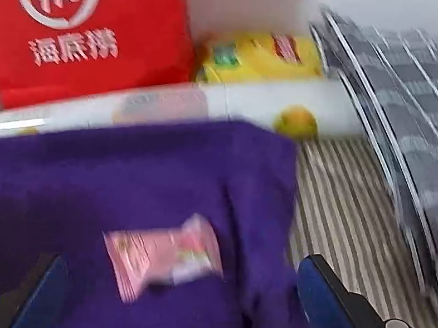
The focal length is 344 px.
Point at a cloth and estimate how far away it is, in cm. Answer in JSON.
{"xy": [105, 192], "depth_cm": 27.2}
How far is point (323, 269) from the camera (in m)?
0.09
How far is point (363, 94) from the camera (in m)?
0.25
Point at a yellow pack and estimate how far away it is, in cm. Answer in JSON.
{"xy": [260, 53], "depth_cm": 34.7}
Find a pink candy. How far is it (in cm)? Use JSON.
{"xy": [164, 254], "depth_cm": 19.7}
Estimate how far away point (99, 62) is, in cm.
31.6
